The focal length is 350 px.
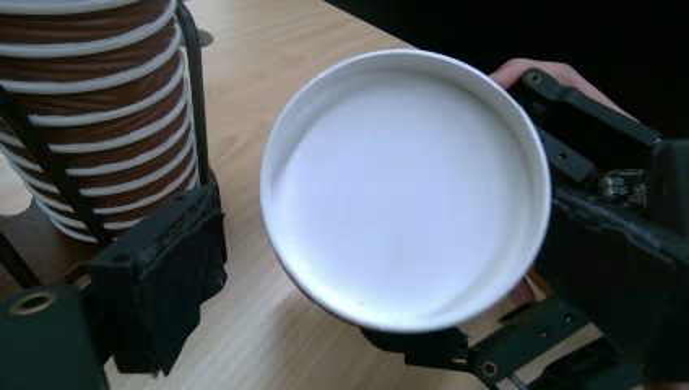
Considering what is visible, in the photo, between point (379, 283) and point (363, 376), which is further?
point (363, 376)

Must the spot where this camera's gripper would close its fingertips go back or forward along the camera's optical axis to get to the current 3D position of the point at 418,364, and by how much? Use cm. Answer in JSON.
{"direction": "forward", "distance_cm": 2.1}

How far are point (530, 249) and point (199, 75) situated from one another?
0.17m

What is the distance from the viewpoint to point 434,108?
0.09m

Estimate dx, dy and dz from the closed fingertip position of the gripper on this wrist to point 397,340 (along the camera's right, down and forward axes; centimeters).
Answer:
(1.0, 4.7, 1.8)

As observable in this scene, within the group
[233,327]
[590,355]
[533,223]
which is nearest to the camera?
[533,223]

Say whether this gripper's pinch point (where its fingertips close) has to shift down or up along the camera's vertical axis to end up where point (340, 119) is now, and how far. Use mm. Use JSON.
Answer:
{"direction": "up", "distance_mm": 26}

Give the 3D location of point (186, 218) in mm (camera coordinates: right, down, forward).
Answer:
(-37, 5, 81)

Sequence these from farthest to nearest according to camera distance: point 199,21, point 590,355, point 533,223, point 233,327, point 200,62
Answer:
point 199,21 → point 233,327 → point 200,62 → point 590,355 → point 533,223

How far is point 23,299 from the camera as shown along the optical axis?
61 mm

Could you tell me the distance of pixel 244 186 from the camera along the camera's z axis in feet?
0.88

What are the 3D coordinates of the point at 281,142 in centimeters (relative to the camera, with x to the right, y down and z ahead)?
(-1.5, -1.3, 8.3)

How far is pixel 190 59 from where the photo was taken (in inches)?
6.80

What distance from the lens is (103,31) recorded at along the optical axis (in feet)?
0.39

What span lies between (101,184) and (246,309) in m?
0.10

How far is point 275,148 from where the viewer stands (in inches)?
3.23

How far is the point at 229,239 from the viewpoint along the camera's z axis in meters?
0.24

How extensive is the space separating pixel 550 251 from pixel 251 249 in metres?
0.19

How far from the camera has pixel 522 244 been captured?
77 millimetres

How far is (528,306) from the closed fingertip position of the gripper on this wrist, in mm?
75

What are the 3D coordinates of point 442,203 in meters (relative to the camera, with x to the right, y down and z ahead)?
(0.023, 0.002, 0.084)

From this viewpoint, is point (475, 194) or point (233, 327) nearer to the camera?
point (475, 194)

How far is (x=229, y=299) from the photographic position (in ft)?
0.68

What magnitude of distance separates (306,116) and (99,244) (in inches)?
6.98

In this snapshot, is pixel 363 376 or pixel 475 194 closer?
pixel 475 194

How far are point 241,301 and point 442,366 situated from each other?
4.92 inches

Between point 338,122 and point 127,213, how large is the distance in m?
0.15
